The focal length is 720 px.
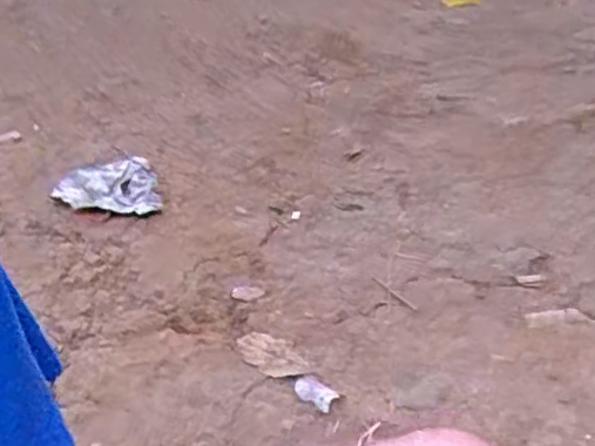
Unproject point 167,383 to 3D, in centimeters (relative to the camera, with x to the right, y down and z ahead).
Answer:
(-18.6, 22.9, 103.4)

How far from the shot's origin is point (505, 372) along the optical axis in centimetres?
102.0

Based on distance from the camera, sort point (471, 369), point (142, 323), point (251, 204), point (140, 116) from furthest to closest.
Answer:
point (140, 116) → point (251, 204) → point (142, 323) → point (471, 369)

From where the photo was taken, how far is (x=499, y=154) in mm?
1356

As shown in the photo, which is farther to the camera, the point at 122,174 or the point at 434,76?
the point at 434,76

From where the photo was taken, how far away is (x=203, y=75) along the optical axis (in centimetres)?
185.8

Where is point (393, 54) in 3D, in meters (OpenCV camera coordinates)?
(0.251, -0.440, 1.882)

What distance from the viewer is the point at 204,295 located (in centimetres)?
116.2

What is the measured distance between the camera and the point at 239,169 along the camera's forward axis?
1.470 meters

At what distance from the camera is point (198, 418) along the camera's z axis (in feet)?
3.191

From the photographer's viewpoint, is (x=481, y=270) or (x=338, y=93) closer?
(x=481, y=270)

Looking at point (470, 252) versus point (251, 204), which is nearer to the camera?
point (470, 252)

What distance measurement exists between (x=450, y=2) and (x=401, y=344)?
1.247m

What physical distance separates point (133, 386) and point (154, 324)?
127 mm

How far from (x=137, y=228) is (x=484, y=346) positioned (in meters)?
0.676

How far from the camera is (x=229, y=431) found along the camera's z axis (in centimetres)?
96.3

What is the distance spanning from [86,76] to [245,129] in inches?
22.68

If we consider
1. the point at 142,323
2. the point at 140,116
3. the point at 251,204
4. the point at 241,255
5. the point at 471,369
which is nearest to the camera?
the point at 471,369

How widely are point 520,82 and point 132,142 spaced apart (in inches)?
34.81

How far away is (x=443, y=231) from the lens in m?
1.242

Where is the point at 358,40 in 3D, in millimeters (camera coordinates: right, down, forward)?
(164, -492, 1943)

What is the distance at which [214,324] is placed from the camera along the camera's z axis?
1.117 meters

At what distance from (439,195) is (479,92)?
1.261 ft
